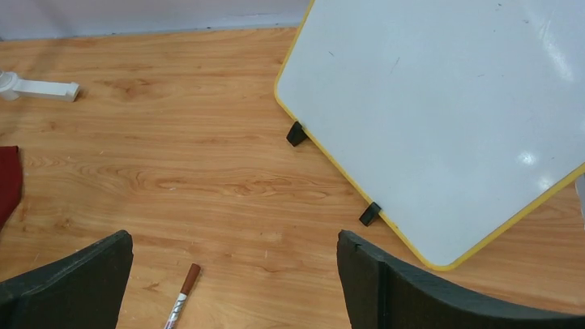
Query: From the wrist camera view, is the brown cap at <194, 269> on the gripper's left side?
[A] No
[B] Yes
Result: [B]
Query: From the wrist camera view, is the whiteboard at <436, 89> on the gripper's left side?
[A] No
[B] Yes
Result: [A]
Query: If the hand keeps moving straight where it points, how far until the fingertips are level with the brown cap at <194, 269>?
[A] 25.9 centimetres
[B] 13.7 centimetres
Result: [B]
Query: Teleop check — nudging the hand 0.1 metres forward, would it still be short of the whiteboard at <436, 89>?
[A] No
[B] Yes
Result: [B]
